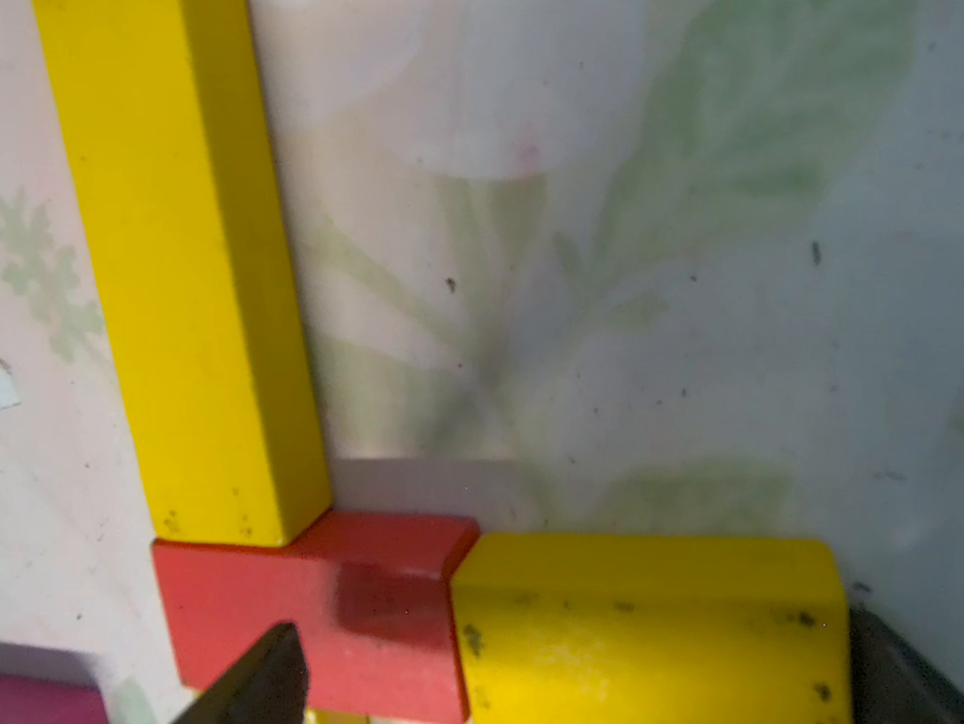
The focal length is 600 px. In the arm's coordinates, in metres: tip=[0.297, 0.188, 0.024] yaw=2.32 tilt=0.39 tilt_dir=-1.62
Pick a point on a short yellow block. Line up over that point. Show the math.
Short yellow block: at (656, 661)
Where the gripper would land: (555, 636)
Error right in the picture ≈ 0.016 m
Error up in the picture ≈ 0.000 m
Picture right, in the arm's axes = (cos(yaw), sin(yaw)) = (cos(2.32), sin(2.32)) = (-0.681, 0.732)
Picture up, in the arm's axes = (-sin(yaw), cos(yaw)) = (-0.732, -0.681)
Move = error right × picture right + error up × picture up = 0.016 × (-0.681, 0.732) + 0.000 × (-0.732, -0.681) = (-0.011, 0.012) m
Target = tip + move = (0.297, 0.188) + (-0.011, 0.012) = (0.286, 0.200) m
Length of the move = √((-0.011)² + 0.012²) = 0.016 m
Lined up to begin with (within 0.02 m)? 0.016 < 0.02, so yes
